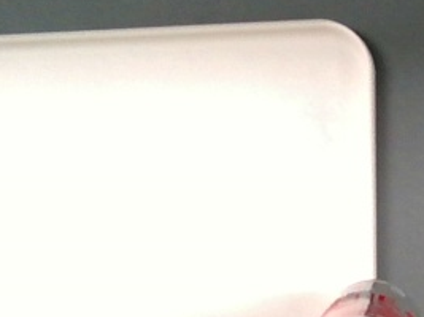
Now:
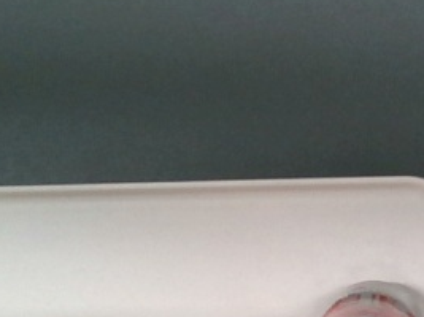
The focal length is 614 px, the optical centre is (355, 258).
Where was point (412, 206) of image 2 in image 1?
[328, 47]
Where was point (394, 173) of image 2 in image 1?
[316, 21]
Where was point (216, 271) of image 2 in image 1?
[181, 102]
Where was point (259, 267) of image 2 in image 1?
[213, 97]
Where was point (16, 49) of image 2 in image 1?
out of view
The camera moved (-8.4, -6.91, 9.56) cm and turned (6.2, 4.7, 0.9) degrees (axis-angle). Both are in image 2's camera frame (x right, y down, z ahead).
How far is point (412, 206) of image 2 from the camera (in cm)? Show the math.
Match in image 1: (328, 47)
Lens distortion: small
With the camera's turn undone = (328, 47) rotated by (-6.2, -4.7, -0.9) degrees = (276, 119)
Parallax in x = 276 - 412 = -136 px
Pixels from centre = 276 - 355 = -79 px
Depth = (focal length * move right - pixels from centre * move ahead) / parallax = (614 * (-8.4) - (-79) * 9.56) / (-136) = (-5157.6 - (-755.24)) / (-136) = -4402.36 / (-136) = 32.4 cm
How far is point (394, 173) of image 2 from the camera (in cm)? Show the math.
Match in image 1: (316, 21)
Lens distortion: small
With the camera's turn undone = (316, 21) rotated by (-6.2, -4.7, -0.9) degrees = (264, 94)
Parallax in x = 264 - 394 = -130 px
Pixels from centre = 264 - 355 = -91 px
Depth = (focal length * move right - pixels from centre * move ahead) / parallax = (614 * (-8.4) - (-91) * 9.56) / (-130) = (-5157.6 - (-869.96)) / (-130) = -4287.64 / (-130) = 33.0 cm
